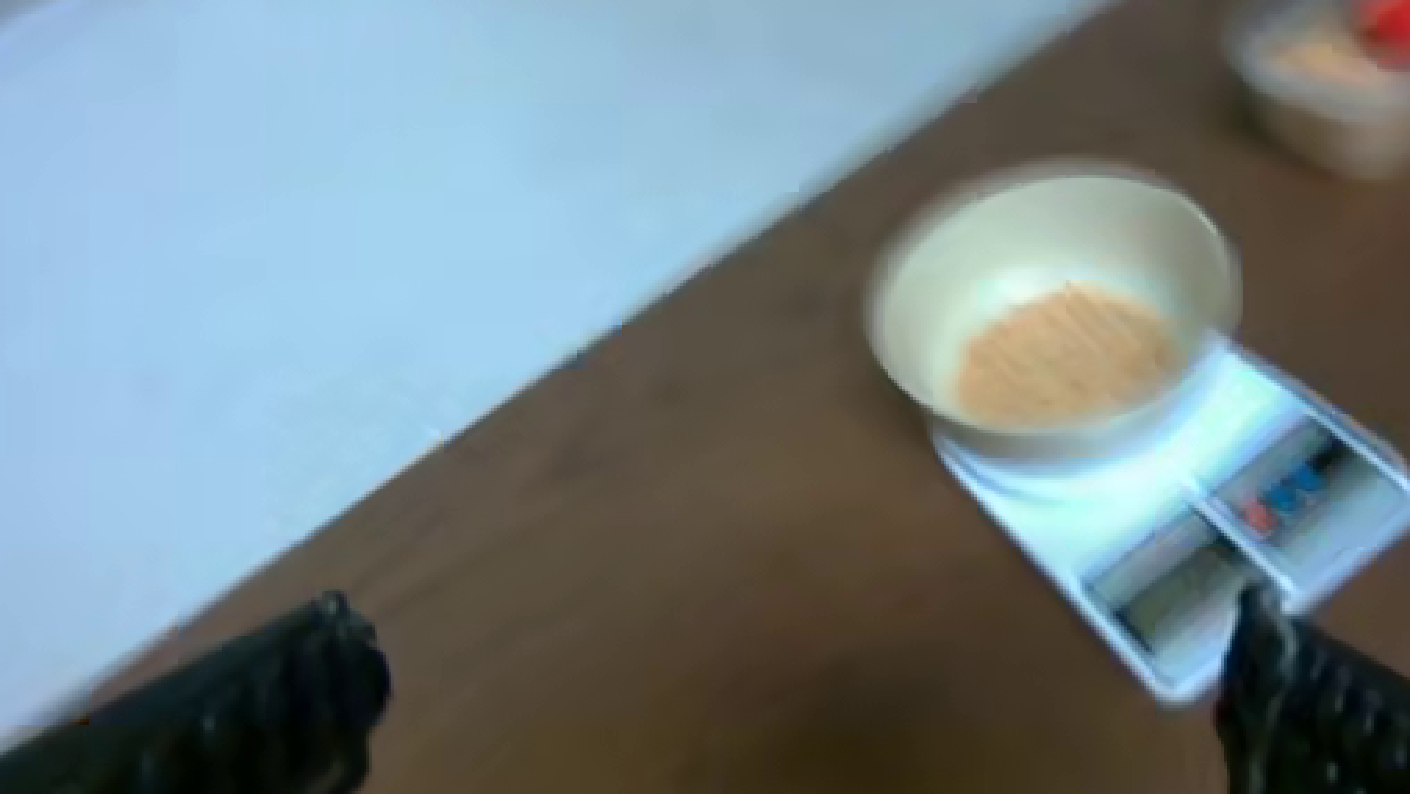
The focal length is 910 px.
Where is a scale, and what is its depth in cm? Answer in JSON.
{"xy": [1264, 492], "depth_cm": 41.3}
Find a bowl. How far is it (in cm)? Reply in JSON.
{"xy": [1067, 223], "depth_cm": 49.4}
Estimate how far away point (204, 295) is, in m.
0.559
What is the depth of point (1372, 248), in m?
0.505
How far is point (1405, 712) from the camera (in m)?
0.071
